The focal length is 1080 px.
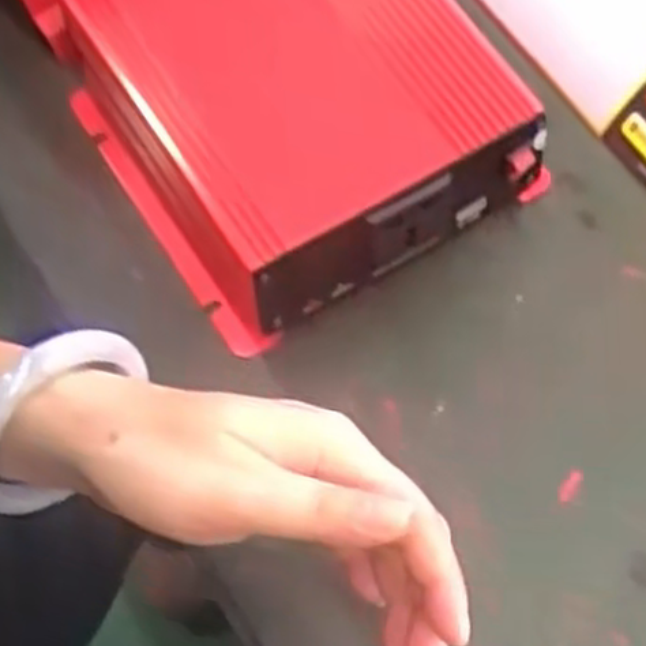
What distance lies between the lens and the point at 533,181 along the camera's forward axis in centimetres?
48.5

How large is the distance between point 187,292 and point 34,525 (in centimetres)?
27.7

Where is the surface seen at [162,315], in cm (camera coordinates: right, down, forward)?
(-6.9, -0.3, 48.9)

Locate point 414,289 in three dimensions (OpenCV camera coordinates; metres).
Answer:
(0.041, -0.015, 0.479)

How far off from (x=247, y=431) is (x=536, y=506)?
0.526 feet

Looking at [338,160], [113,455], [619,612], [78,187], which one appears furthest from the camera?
[78,187]

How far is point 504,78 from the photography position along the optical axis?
0.450 metres

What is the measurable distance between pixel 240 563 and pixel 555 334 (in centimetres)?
17.0

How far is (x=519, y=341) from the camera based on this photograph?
478 millimetres

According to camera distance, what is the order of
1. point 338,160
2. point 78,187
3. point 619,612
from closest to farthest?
point 619,612 < point 338,160 < point 78,187

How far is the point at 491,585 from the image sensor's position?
1.395 ft

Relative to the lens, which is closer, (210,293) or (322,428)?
(322,428)

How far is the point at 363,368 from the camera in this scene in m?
0.467

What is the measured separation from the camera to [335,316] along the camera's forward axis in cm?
47.3

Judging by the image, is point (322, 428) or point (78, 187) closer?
point (322, 428)

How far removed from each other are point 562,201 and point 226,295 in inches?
6.28

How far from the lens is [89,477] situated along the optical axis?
349 millimetres

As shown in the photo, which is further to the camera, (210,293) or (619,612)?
(210,293)

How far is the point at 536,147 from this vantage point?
0.457 metres

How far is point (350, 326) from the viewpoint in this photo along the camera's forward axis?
18.61 inches

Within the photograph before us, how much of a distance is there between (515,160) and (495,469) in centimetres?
12.9

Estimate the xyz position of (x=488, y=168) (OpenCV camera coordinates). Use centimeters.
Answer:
(6.9, -6.4, 45.0)

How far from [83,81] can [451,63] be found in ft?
0.570
